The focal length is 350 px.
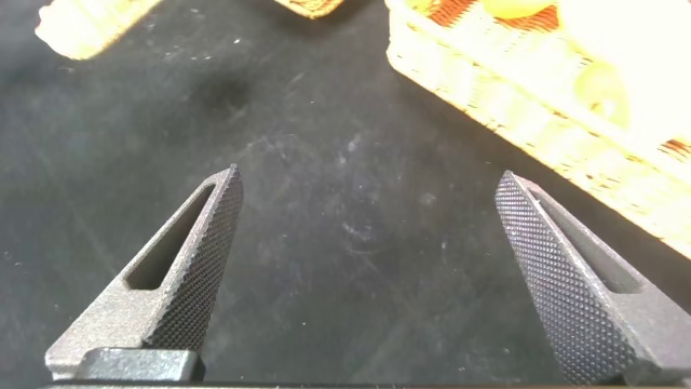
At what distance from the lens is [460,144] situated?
11.63 inches

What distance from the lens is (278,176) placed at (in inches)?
12.20

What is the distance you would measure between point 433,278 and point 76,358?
22.6 cm

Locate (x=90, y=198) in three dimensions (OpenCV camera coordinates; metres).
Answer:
(-0.240, 0.000, 0.330)

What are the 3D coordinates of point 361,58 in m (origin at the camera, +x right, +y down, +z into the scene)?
(0.018, -0.137, 0.344)

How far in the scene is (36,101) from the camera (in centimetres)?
38.8

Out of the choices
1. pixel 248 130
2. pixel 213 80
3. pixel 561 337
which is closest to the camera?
pixel 561 337

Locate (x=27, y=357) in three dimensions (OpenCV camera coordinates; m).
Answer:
(-0.256, 0.129, 0.282)

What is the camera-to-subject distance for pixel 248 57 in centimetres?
36.6

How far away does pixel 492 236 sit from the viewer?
26.3cm

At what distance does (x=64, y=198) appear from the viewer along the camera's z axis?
33.5cm

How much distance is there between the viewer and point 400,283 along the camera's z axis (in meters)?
0.262

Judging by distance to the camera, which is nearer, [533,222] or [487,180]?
[533,222]

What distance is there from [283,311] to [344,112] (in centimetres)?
18.1

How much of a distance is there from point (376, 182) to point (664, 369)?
0.235 metres

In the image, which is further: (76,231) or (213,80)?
(213,80)

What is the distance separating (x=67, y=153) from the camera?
1.162 feet

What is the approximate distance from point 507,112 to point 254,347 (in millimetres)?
259

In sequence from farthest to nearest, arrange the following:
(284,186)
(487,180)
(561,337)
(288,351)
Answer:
(284,186)
(487,180)
(288,351)
(561,337)

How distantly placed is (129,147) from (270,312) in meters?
0.223

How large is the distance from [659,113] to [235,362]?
33.6 centimetres

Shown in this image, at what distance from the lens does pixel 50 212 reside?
331 millimetres

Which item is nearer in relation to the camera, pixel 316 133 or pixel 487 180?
pixel 487 180
